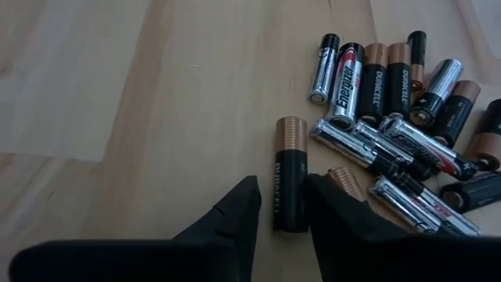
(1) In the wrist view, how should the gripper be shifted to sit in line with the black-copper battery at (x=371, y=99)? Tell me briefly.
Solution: The move is 0.046 m to the right and 0.032 m up.
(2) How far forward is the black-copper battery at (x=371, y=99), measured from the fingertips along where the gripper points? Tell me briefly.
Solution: 0.025 m or so.
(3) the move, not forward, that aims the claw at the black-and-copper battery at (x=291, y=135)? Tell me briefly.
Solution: 0.006 m to the right and 0.020 m up should do it.
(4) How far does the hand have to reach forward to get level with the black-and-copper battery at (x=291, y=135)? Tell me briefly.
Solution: The black-and-copper battery at (x=291, y=135) is 0.008 m ahead.
